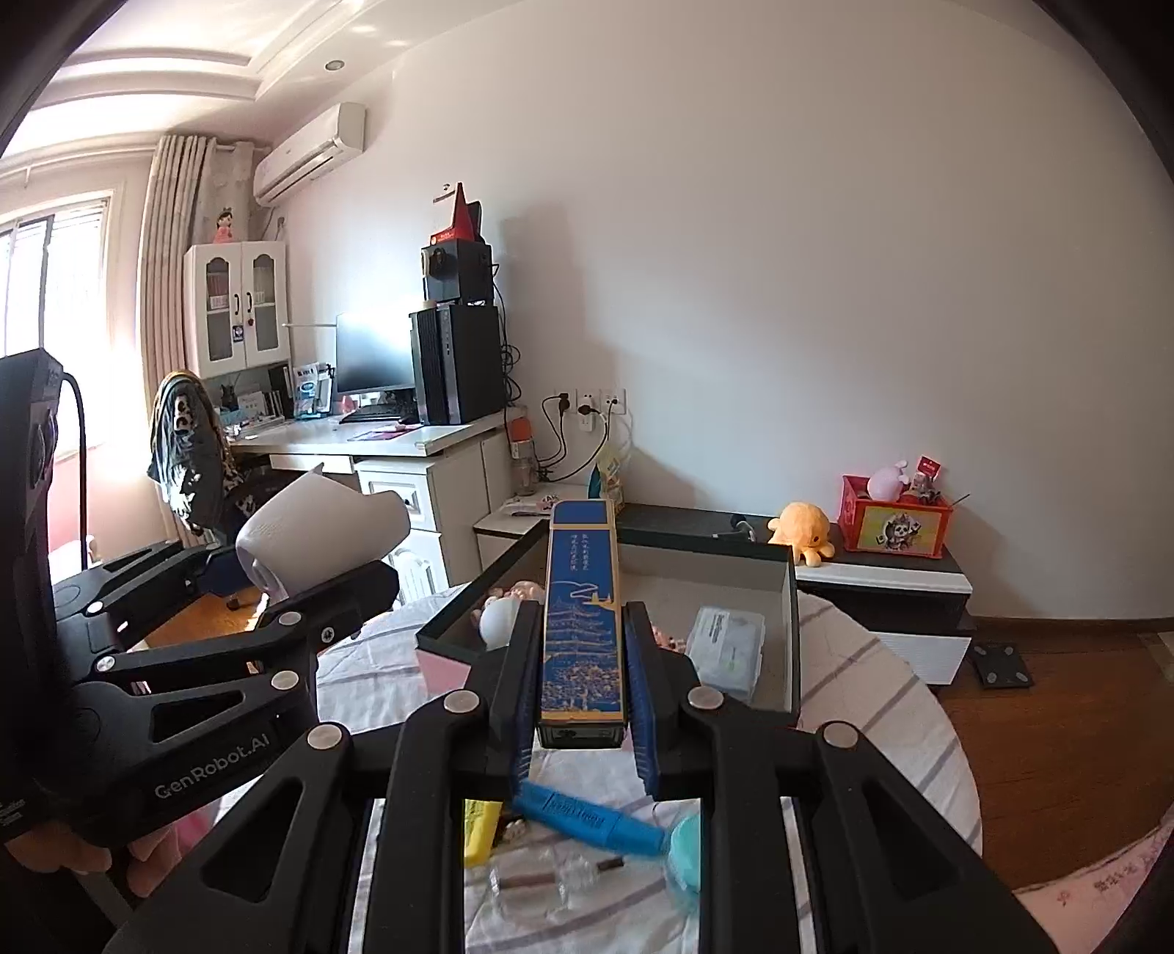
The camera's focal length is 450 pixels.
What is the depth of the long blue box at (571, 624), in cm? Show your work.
True size ≈ 1.8 cm
Opposite edges: (544, 624), (621, 624)
Size in pixels = 621 − 544 = 77 px
Depth = focal length × true size ÷ size in pixels = 450 × 1.8 ÷ 77 = 10.5 cm
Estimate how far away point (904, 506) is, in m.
1.032
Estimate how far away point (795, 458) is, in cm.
132.2
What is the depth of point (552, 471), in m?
1.625
